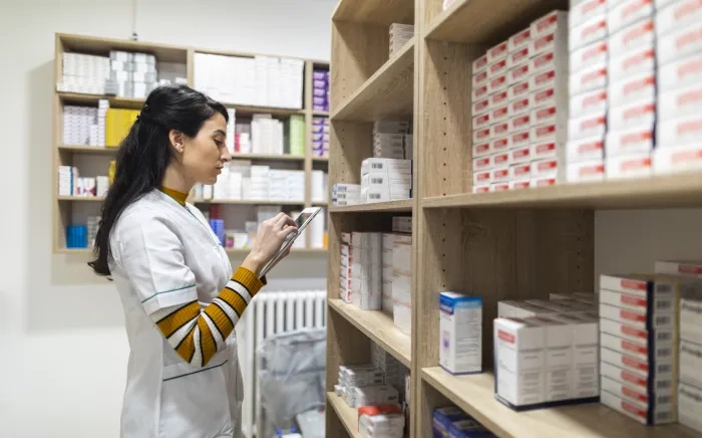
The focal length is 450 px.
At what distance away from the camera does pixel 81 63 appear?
2.82m

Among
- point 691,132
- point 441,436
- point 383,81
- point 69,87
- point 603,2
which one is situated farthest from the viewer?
point 69,87

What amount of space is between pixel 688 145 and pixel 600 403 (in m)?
0.56

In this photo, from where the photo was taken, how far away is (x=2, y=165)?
2.92m

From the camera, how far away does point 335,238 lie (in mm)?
2049

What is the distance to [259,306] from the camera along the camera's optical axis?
316 cm

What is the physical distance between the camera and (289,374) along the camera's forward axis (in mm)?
2908

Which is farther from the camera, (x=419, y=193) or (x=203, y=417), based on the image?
(x=203, y=417)

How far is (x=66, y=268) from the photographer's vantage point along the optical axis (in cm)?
303

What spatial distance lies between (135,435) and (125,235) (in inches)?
26.0

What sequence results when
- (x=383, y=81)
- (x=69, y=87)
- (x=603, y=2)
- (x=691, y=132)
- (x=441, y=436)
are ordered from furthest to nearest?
1. (x=69, y=87)
2. (x=383, y=81)
3. (x=441, y=436)
4. (x=603, y=2)
5. (x=691, y=132)

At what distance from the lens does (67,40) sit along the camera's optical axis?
2.80 metres

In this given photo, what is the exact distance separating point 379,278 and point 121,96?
6.96ft

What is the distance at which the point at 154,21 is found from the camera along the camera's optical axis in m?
3.15

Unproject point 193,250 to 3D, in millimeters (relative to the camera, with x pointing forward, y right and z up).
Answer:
(1503, -529, -106)

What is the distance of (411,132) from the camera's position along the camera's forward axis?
1903 millimetres

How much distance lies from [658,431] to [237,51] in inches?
120

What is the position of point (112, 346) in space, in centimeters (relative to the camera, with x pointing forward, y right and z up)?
(312, -166, -88)

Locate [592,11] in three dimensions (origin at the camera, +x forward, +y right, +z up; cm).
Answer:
(72, 39, 33)

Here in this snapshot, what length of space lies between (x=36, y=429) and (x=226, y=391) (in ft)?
7.61

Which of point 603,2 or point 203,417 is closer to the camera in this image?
point 603,2

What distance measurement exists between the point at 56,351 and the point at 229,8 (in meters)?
2.69

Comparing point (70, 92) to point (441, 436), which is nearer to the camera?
point (441, 436)
